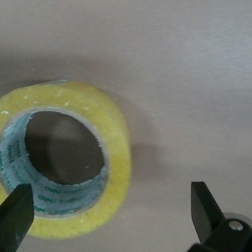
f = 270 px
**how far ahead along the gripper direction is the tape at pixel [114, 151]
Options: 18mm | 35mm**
18mm

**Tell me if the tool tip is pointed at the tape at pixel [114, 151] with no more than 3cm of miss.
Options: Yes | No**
Yes

